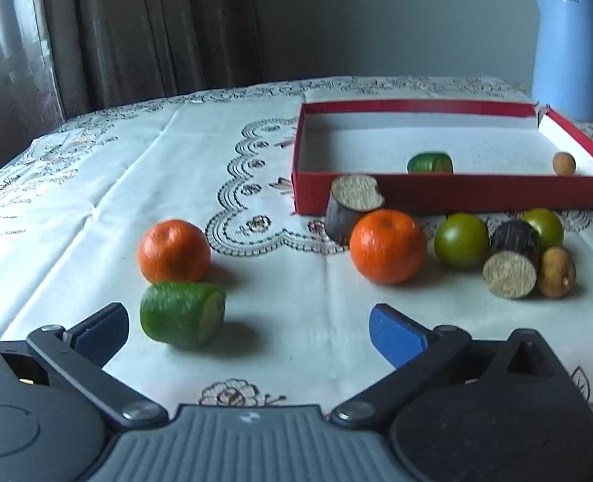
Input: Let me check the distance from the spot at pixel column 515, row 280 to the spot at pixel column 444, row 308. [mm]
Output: ~45 millimetres
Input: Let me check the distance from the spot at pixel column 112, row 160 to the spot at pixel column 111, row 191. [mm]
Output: ~99 millimetres
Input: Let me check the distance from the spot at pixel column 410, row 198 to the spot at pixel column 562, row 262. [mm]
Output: ~116 millimetres
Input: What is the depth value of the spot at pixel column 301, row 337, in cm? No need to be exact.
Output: ~18 centimetres
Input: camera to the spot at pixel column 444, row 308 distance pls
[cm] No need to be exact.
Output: ~19 centimetres
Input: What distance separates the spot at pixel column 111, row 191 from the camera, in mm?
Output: ~322 millimetres
